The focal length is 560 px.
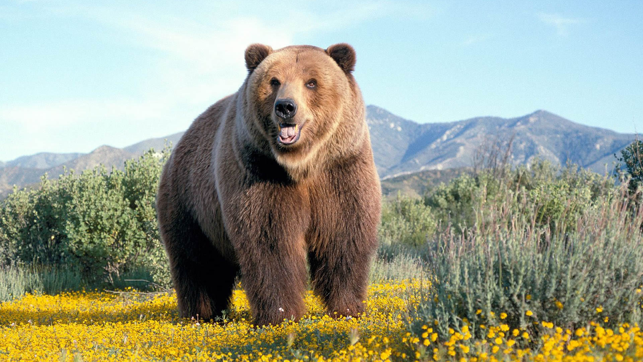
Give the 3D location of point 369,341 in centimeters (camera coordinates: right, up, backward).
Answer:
(34, -113, -392)

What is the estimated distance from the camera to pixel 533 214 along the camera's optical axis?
5.33 metres

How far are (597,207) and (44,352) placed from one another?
5271 mm

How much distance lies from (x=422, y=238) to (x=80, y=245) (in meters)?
9.63

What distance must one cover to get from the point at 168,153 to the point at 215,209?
8.87 m

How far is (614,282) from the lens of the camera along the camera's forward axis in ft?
12.5

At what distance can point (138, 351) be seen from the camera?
16.1 feet

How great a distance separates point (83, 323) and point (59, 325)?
0.63 m

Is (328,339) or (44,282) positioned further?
(44,282)

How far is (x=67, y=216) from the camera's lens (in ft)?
44.7

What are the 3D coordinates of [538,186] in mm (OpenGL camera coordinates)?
(5242, -125, -13445)

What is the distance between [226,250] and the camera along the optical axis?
239 inches

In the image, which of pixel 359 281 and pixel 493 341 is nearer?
pixel 493 341

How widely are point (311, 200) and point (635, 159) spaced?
8.82 metres

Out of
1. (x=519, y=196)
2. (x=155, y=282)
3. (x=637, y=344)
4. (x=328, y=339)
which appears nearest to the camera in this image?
(x=637, y=344)

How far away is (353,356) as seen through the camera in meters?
3.85

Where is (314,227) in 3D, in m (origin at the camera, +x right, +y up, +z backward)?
(-0.06, -0.44, -5.23)

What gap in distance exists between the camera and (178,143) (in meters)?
7.27

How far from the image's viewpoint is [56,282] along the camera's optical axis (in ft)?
41.3

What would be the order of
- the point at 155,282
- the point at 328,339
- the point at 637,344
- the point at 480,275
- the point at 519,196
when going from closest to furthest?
1. the point at 637,344
2. the point at 480,275
3. the point at 328,339
4. the point at 155,282
5. the point at 519,196

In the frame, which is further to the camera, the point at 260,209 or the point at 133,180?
the point at 133,180

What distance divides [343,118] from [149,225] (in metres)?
9.14

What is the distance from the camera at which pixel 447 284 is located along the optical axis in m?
3.77
